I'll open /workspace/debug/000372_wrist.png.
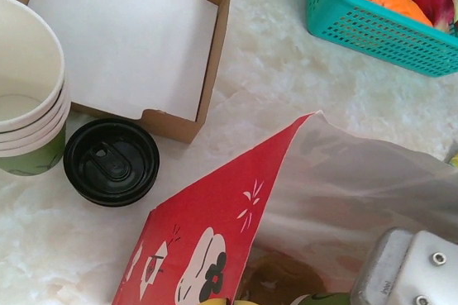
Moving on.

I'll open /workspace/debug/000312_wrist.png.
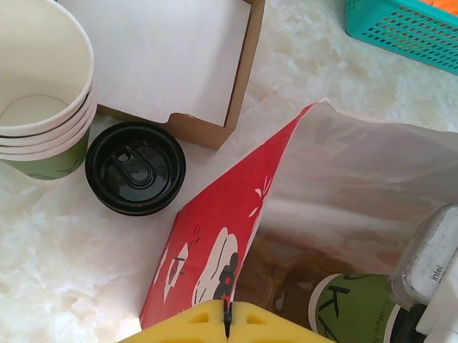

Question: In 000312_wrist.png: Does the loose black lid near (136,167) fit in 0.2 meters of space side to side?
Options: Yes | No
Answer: Yes

